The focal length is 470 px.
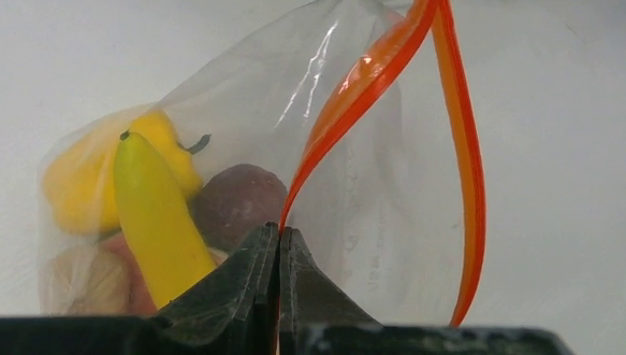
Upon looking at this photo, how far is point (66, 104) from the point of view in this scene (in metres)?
0.34

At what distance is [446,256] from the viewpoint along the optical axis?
1.110 ft

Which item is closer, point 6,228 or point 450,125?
point 6,228

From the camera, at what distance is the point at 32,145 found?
1.054 ft

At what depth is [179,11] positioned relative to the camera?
1.255 feet

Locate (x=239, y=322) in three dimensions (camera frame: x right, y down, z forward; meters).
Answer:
(-0.012, 0.024, 0.075)

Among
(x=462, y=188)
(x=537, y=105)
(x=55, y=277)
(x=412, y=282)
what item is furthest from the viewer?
(x=537, y=105)

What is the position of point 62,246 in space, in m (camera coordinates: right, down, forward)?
(-0.160, 0.044, 0.289)

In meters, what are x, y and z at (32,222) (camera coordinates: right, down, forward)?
(-0.188, 0.030, 0.302)

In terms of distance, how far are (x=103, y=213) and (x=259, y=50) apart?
176 mm

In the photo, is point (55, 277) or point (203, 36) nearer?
point (55, 277)

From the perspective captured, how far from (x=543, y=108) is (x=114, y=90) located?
1.149 ft

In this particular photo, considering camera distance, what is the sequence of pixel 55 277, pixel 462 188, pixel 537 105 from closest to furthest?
pixel 55 277 < pixel 462 188 < pixel 537 105

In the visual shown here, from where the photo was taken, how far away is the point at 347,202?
0.34m

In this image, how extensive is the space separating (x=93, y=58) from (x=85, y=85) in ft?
0.08

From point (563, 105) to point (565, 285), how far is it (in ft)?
0.51

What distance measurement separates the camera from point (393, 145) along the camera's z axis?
0.36m

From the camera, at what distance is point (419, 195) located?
35.3 cm

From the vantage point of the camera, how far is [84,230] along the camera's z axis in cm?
28.5

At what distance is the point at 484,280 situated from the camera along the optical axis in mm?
337

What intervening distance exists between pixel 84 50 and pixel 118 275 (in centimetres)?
19.0

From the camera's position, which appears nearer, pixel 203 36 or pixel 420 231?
pixel 420 231

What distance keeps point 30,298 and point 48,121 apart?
126 millimetres
